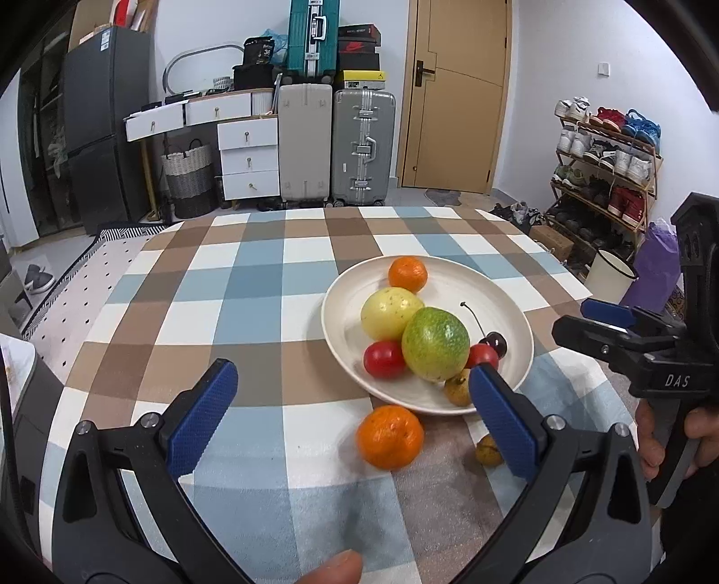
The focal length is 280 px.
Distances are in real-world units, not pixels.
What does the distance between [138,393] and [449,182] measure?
244.1 cm

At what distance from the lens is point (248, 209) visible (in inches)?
63.00

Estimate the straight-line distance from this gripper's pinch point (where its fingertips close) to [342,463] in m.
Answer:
0.087

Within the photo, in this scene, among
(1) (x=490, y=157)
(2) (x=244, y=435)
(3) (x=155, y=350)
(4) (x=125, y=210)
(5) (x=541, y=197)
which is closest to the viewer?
(2) (x=244, y=435)

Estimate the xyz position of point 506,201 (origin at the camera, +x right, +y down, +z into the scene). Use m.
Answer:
(1.357, -0.703, 2.097)

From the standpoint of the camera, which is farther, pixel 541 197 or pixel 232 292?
pixel 541 197

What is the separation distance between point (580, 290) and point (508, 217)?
58.01 inches

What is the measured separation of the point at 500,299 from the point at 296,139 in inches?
56.82

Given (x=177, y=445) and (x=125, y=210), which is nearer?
(x=177, y=445)

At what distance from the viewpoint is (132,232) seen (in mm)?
1357

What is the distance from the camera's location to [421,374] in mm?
177

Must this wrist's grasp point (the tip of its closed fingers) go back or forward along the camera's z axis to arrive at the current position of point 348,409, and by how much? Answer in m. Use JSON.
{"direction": "forward", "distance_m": 0.057}

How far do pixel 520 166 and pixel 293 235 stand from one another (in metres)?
2.263

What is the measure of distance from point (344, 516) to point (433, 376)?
111mm

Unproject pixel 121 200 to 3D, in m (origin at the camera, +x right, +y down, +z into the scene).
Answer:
(-1.529, -0.537, 1.293)

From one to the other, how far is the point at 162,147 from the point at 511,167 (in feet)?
9.179

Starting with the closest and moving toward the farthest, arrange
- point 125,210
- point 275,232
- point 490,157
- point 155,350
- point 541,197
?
1. point 155,350
2. point 275,232
3. point 125,210
4. point 541,197
5. point 490,157

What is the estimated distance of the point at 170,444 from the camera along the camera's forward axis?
0.055m

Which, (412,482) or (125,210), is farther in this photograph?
(125,210)

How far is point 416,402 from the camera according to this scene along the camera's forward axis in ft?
0.613

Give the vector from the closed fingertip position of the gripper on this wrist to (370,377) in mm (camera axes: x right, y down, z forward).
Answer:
(15, 40, 74)

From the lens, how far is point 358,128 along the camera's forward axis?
1.366 metres

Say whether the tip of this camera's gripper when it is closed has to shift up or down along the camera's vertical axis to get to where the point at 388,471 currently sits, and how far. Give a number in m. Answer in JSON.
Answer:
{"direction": "down", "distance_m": 0.089}

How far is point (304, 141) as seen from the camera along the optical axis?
1387 millimetres

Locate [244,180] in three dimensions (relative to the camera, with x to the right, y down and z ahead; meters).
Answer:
(-0.632, -0.592, 1.462)

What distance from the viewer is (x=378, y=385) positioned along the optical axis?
0.652ft

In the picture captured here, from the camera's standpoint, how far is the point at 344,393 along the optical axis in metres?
0.199
